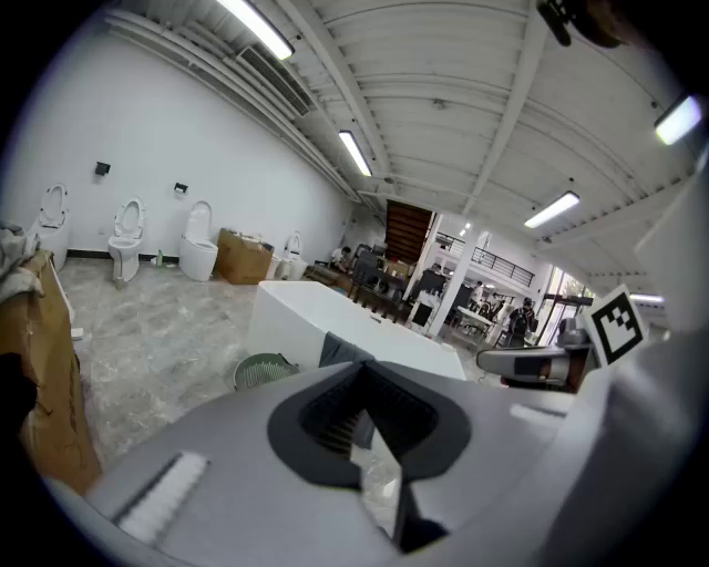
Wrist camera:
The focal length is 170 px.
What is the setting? A large indoor warehouse-like room with toilets
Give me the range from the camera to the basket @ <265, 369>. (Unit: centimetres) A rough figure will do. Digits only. 79
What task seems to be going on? It seems to be handling laundry, with a cloth hanging over the bathtub's edge near a basket, though this isn't certain.
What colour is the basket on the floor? The basket is green.
